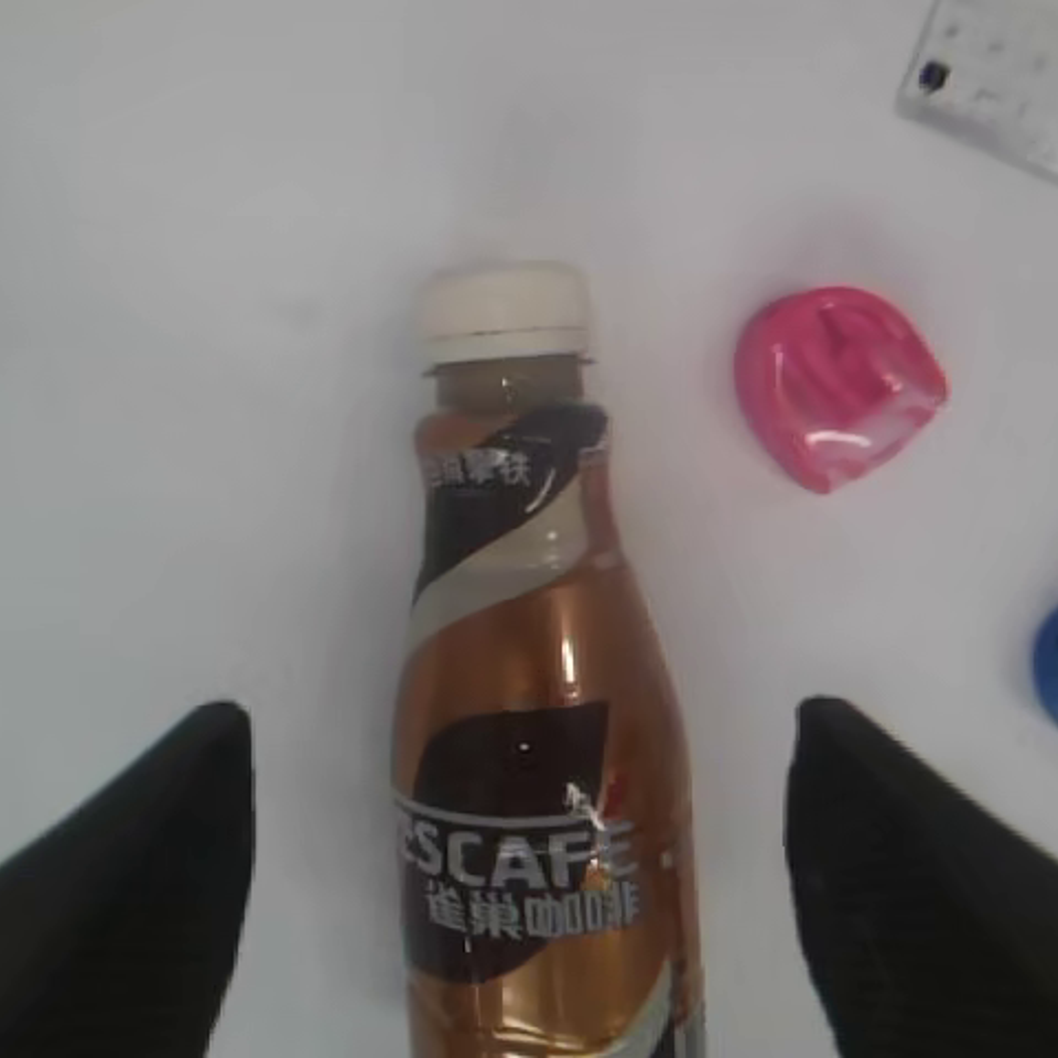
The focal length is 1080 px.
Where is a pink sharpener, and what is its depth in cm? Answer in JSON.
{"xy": [838, 375], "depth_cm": 22.6}
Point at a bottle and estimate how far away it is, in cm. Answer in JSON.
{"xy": [543, 805], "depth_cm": 18.5}
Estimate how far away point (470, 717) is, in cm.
18.9
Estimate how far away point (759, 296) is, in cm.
23.8
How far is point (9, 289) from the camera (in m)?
0.220
